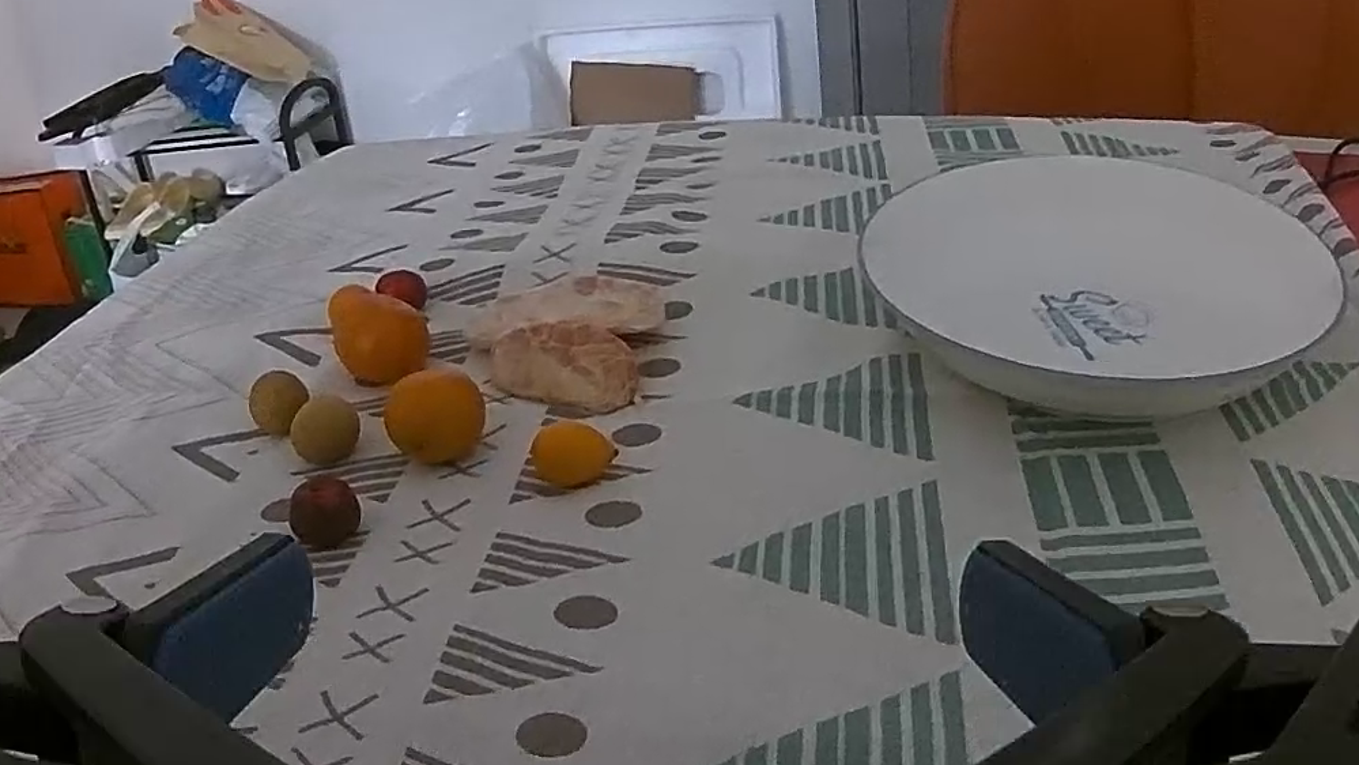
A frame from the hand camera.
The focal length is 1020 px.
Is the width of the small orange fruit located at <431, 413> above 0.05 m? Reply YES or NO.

NO

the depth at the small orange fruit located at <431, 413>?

0.37 m, roughly.

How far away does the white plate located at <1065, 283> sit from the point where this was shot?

Roughly 0.43 m from the viewpoint.

